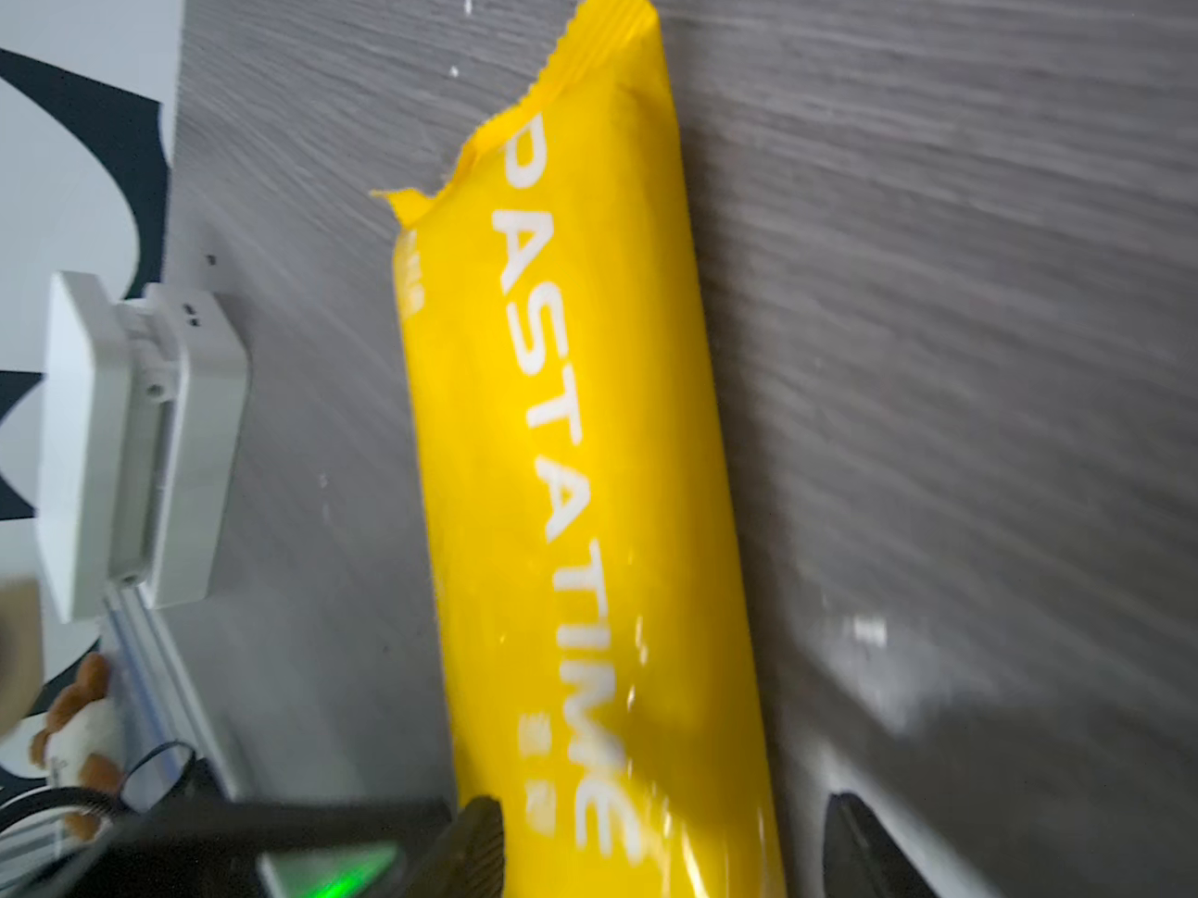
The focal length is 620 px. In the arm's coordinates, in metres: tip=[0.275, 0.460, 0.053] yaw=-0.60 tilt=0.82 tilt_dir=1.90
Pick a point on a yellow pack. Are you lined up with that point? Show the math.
Yellow pack: at (606, 725)
Spot straight below the gripper: (701, 792)
Offset right in the picture: about -0.019 m
Offset up in the picture: about 0.006 m
Picture right, in the arm's axes = (cos(yaw), sin(yaw)) = (cos(-0.60), sin(-0.60)) = (0.825, -0.565)
Picture up, in the arm's axes = (-sin(yaw), cos(yaw)) = (0.565, 0.825)
Move = offset right * picture right + offset up * picture up = -0.019 * (0.825, -0.565) + 0.006 * (0.565, 0.825) = (-0.012, 0.016) m
Target = tip + move = (0.275, 0.460) + (-0.012, 0.016) = (0.263, 0.476) m
Distance to move = sqrt((-0.012)^2 + 0.016^2) = 0.02000 m
Lined up (within 0.02 m)? 0.02000 >= 0.02, so no
